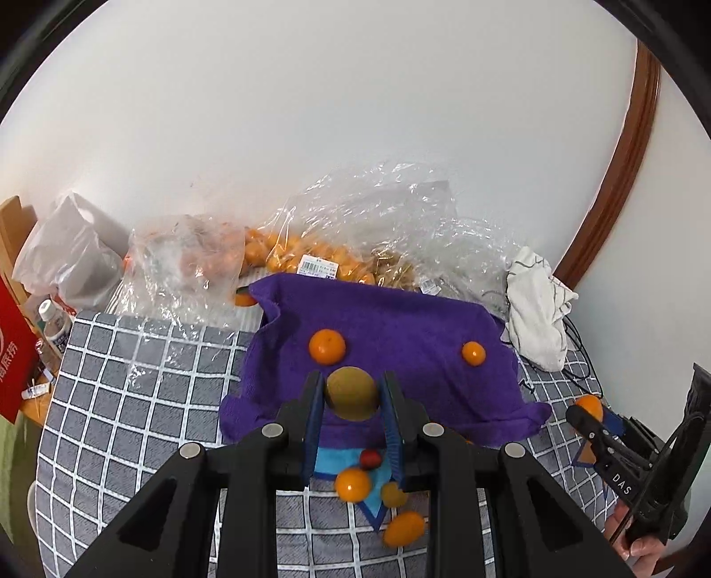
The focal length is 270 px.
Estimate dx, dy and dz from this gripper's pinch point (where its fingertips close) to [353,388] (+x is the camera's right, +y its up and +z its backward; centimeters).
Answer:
(0.1, 0.2, 1.9)

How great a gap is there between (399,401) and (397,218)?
38.9cm

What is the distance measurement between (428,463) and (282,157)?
17.21 inches

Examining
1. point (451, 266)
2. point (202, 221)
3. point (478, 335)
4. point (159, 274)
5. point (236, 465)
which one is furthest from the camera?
point (451, 266)

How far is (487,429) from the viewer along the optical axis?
26.0cm

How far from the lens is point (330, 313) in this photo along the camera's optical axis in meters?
0.369

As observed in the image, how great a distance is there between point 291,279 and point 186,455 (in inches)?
12.08

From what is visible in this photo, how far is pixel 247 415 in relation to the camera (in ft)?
0.693

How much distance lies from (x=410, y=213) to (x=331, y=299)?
0.671 feet

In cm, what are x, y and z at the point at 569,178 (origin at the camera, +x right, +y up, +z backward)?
(48.4, 28.8, -41.0)

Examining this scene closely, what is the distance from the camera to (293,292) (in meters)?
0.355

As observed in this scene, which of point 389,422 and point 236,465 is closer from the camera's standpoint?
point 236,465

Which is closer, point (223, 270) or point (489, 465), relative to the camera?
point (489, 465)

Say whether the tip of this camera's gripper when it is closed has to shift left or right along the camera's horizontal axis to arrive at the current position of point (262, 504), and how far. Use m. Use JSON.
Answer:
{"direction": "left", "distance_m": 0.021}

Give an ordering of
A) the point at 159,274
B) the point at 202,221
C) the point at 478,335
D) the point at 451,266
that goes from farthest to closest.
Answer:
the point at 451,266 → the point at 478,335 → the point at 202,221 → the point at 159,274

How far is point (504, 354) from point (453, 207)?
0.275 meters

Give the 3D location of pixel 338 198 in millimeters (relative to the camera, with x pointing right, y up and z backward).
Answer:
(-19, 167, -392)

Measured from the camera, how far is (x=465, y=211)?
0.473m

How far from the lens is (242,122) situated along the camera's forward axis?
12.70 inches

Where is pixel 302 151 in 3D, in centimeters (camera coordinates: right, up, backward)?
(-7.6, 24.6, -37.3)

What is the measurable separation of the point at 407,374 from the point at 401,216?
25.7 centimetres

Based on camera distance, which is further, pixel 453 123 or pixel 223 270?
pixel 453 123

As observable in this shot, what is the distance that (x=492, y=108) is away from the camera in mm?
325

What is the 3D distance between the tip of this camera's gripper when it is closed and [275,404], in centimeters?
16.2

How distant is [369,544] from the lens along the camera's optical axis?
183 mm

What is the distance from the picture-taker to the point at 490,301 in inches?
18.74

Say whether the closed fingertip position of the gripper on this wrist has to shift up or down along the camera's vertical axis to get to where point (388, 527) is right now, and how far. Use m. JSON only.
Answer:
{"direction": "down", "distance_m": 0.163}
